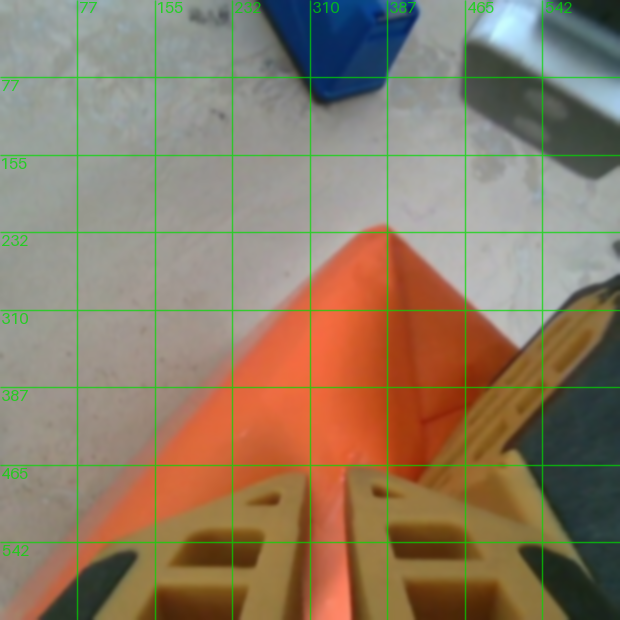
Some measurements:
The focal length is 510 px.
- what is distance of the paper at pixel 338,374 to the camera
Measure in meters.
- 0.114 m
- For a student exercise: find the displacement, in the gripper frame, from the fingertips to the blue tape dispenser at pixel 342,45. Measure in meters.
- Right by 0.012 m, up by 0.081 m and forward by 0.272 m
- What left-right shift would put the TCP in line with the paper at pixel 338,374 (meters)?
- Right by 0.004 m
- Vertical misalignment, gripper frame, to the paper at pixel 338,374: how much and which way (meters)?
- Up by 0.008 m
